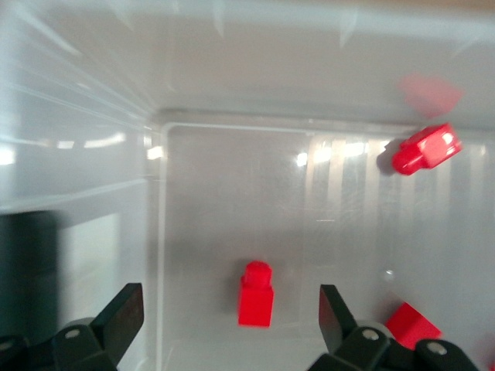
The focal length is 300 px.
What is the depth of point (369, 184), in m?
0.309
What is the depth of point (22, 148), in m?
0.146
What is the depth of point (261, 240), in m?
0.306
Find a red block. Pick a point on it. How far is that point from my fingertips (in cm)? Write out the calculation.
Where the fingertips would meet: at (231, 302), depth ≈ 16.4 cm
Red block: at (255, 294), depth ≈ 27.3 cm
Ahead = object depth − fingertip depth = 27.3 − 16.4 = 10.9 cm
Right of the fingertips ≈ 1.6 cm
Down from the fingertips ≈ 3.4 cm
Distance = √(ahead² + right² + down²) = √(10.9² + 1.6² + 3.4²) = 11.5 cm
